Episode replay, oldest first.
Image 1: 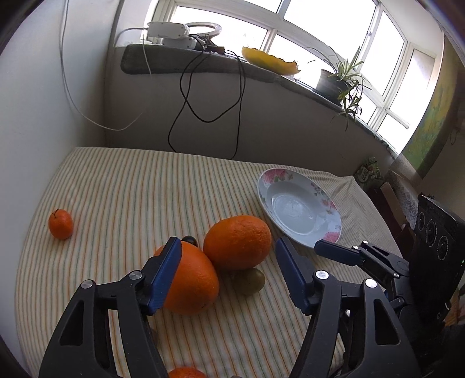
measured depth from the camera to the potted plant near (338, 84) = 0.462 m
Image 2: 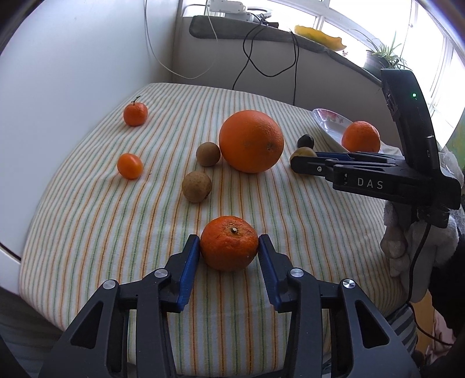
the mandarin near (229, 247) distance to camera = 0.100 m
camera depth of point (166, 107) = 0.263 m
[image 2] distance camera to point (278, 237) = 0.142 m
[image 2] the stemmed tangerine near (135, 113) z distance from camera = 0.205 m
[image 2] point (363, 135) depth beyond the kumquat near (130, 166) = 0.051 m
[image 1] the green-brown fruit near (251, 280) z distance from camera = 0.172 m
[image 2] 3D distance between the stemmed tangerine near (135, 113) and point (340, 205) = 0.287 m
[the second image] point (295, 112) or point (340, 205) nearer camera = Point (340, 205)
